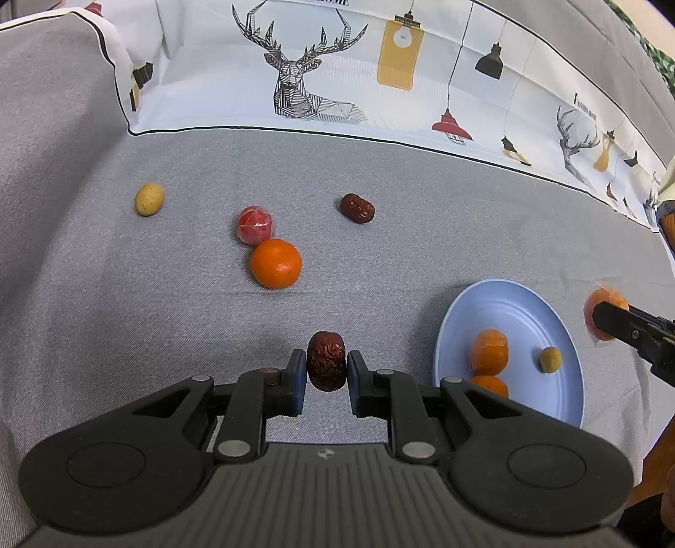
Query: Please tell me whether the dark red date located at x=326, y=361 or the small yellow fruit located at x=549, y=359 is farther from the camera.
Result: That would be the small yellow fruit.
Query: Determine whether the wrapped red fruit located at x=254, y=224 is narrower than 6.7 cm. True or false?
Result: True.
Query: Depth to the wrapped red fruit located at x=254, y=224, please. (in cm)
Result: The camera is 22.9 cm from the wrapped red fruit located at x=254, y=224.
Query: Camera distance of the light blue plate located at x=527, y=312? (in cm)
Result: 27.6 cm from the camera.
